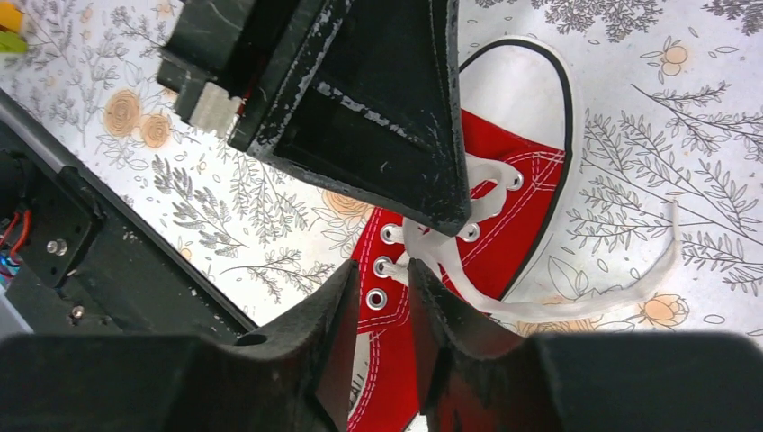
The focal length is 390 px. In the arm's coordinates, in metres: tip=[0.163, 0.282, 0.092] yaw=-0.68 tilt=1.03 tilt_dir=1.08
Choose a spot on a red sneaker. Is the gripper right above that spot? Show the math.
Red sneaker: pixel (523, 130)
Going straight down, the gripper lands at: (402, 268)
Gap right in the picture ≈ 0.055 m
Gap up in the picture ≈ 0.064 m
Picture right, in the arm's axes = (cos(yaw), sin(yaw)) = (cos(-0.68), sin(-0.68)) = (0.778, -0.629)
Picture up, in the arm's axes = (-sin(yaw), cos(yaw)) = (0.629, 0.778)
Move = gap right × picture right + gap up × picture up = 0.055 × (0.778, -0.629) + 0.064 × (0.629, 0.778) = (0.083, 0.015) m
New position = tip + move = (0.163, 0.282) + (0.083, 0.015) = (0.246, 0.297) m
Distance to move = √(0.083² + 0.015²) = 0.084 m
Lined up (within 0.02 m)? 0.084 ≥ 0.02, so no
